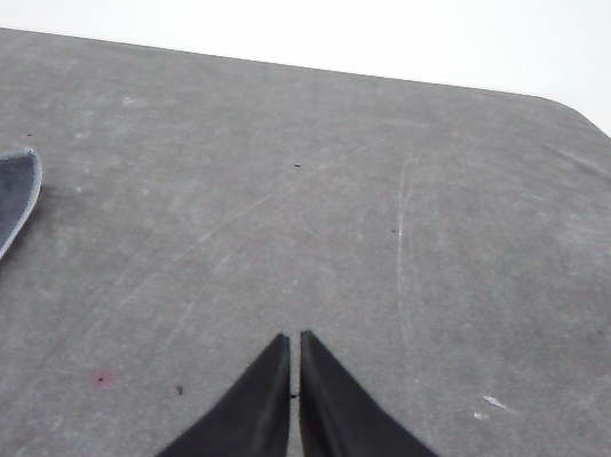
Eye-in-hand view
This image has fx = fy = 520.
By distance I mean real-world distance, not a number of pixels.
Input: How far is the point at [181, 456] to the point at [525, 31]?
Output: 730 mm
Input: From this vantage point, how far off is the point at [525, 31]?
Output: 674 mm
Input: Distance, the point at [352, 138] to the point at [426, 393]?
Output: 310 mm
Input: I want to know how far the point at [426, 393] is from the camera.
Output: 262 mm
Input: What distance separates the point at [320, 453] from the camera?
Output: 86 mm
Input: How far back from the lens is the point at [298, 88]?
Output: 620 mm
